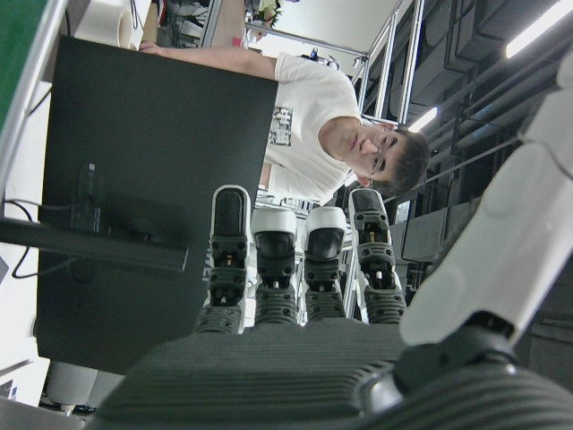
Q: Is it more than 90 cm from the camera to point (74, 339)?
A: no
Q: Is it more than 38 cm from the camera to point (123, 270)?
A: yes
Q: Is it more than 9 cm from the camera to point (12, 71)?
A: yes
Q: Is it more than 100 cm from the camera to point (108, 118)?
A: no
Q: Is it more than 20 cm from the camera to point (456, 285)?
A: no
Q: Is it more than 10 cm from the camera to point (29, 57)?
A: yes
